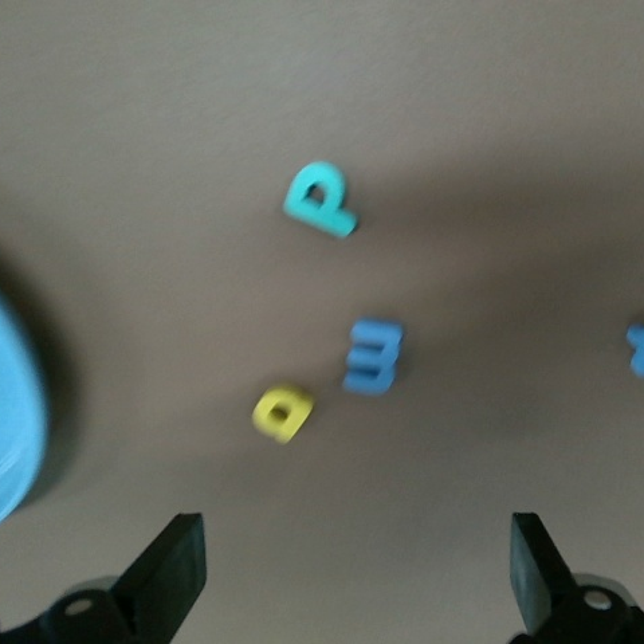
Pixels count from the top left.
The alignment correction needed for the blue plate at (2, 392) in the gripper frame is 179 mm to the left and 23 mm up.
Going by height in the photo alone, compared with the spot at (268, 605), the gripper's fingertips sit higher.
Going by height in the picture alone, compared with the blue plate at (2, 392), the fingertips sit lower.
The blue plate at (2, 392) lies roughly 200 mm from the fingertips.
